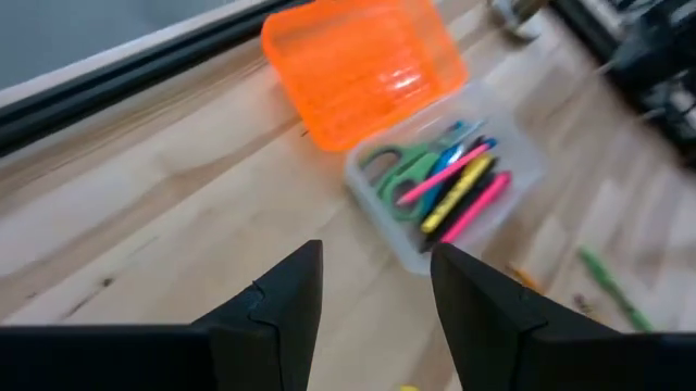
Forward gap along the gripper's axis between gripper tips and the thin pink pen at (429, 184)?

~22.4 cm

How far should the end effector advance along its axis to be level with the yellow highlighter at (476, 167)?

~27.1 cm

Does the end effector need a leftward or rightward shift to align with the yellow highlighter at (476, 167)?

right

How far is the pink marker at (504, 178) in front of your fingers, counting only the gripper's forward direction?

~28.6 cm

